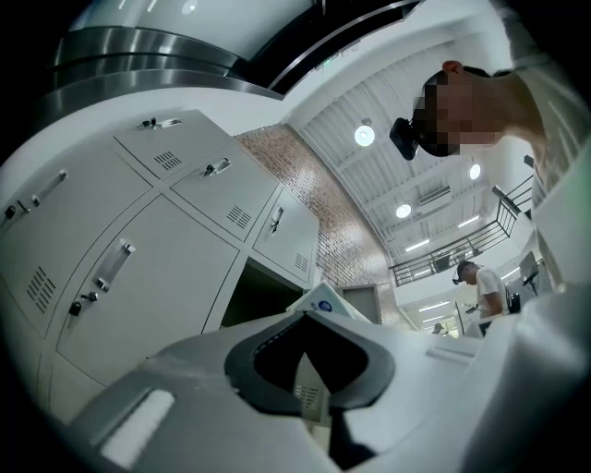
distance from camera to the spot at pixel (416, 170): 3.39 meters
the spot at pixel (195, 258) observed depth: 0.27 meters
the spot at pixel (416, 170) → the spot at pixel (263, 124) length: 4.62 meters
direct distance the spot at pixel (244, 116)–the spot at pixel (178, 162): 1.24 meters
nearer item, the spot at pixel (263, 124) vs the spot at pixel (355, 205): the spot at pixel (263, 124)
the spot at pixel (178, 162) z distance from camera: 0.31 meters
